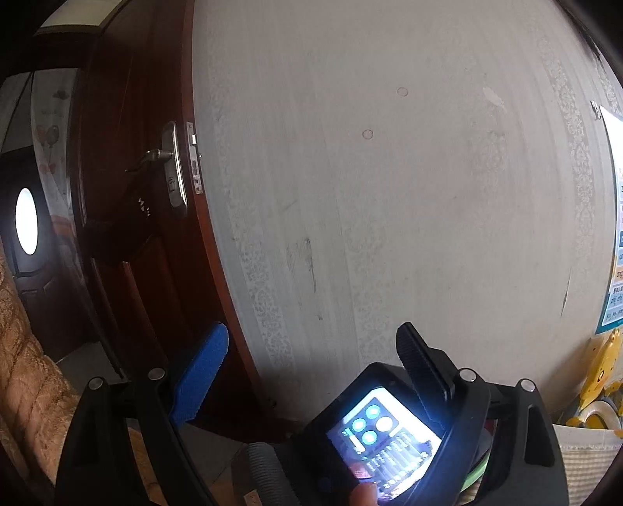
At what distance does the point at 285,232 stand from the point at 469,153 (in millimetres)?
401

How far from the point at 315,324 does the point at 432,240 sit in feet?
1.045

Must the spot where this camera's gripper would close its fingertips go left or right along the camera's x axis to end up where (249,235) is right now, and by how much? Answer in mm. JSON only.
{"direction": "left", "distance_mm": 146}

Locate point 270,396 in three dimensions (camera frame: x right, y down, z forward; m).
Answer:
(-0.135, 0.438, 0.695)

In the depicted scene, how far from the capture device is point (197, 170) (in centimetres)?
45.3

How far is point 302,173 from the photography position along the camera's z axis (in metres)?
0.450

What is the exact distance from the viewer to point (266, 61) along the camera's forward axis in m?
0.386

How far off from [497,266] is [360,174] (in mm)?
322

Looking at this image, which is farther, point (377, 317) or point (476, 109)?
point (377, 317)

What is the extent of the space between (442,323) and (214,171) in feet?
2.058

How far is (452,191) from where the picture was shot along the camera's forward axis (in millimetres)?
359

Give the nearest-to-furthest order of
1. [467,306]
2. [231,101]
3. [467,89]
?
[467,89] → [467,306] → [231,101]

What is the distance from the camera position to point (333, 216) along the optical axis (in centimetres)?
45.7

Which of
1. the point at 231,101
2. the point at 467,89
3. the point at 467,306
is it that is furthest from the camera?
the point at 231,101

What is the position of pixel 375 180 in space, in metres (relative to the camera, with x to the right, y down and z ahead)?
(0.116, -0.150, 0.405)

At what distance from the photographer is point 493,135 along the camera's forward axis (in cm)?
29.1

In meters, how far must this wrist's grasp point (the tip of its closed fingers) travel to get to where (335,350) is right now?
0.458

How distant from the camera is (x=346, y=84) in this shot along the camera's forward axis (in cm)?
35.8

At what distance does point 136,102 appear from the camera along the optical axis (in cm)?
43.1

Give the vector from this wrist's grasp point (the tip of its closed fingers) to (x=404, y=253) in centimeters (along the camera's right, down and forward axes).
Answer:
(17.4, -5.5, 30.1)

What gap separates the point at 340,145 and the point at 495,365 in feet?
1.993

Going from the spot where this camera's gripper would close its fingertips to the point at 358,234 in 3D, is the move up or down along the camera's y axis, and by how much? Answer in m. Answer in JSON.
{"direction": "up", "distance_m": 0.091}

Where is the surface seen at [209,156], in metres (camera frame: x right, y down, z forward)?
(-0.256, -0.266, 0.516)

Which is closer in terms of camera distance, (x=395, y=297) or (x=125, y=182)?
(x=395, y=297)

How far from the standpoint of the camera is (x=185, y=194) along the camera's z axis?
0.451 meters

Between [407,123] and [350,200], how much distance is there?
183mm

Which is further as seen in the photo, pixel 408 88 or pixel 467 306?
pixel 467 306
